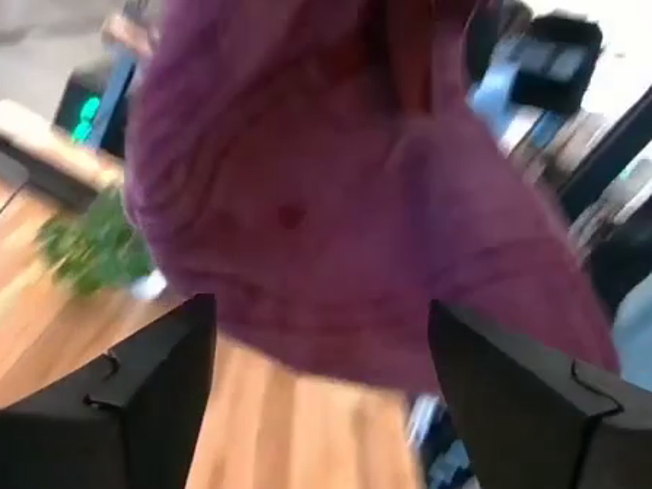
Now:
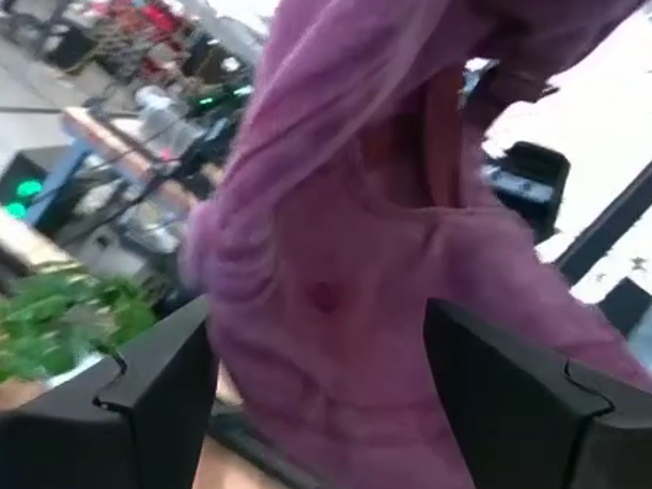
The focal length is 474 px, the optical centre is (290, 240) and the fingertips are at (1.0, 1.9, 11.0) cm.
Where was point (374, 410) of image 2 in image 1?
[333, 308]
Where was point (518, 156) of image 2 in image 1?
[546, 27]
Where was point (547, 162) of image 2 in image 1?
[578, 32]
